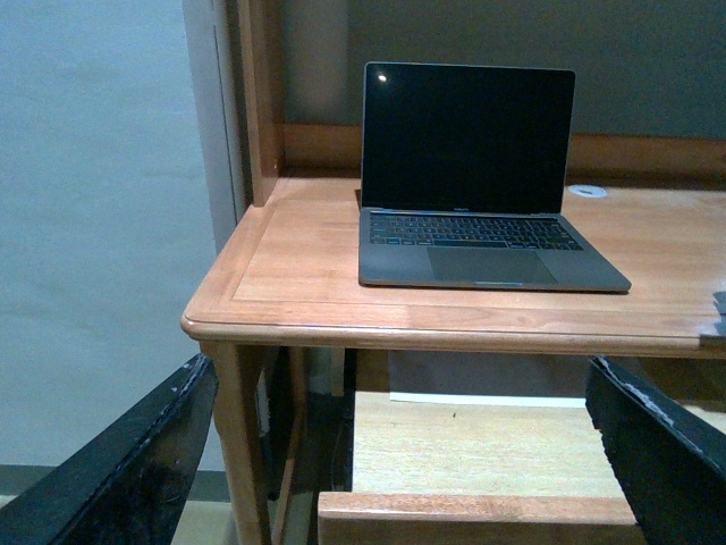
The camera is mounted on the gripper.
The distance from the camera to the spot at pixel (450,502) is 11.8 inches.
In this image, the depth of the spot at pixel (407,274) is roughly 18.7 inches.
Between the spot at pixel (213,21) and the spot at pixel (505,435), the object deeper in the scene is the spot at pixel (213,21).
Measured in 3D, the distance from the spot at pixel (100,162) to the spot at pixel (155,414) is 26.6 inches.
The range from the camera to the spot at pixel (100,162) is 25.0 inches.
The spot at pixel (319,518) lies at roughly 11.8 inches from the camera.
